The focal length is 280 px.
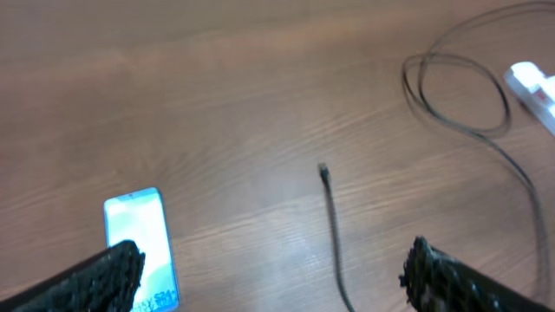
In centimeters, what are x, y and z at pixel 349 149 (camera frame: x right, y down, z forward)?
(11.7, -1.2, 46.2)

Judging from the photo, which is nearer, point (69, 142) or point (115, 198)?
point (115, 198)

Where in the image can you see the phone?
[141,245]

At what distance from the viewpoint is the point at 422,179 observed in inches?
17.65

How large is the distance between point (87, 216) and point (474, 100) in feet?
2.232

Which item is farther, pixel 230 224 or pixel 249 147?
pixel 249 147

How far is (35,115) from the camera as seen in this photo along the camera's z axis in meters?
0.442

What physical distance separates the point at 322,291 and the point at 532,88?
0.537m

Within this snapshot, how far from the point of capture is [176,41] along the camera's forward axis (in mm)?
536

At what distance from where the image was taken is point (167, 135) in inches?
17.56

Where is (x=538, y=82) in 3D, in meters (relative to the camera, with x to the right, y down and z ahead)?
(0.490, -0.140, 0.526)

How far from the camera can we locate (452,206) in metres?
0.433

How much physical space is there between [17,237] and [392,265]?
500 millimetres

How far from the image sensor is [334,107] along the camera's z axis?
1.631 feet

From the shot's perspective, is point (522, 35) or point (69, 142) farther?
point (522, 35)

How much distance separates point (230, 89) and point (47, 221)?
328 millimetres

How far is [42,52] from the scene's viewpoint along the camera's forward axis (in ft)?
1.627

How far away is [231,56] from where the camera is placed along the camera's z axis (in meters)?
0.530
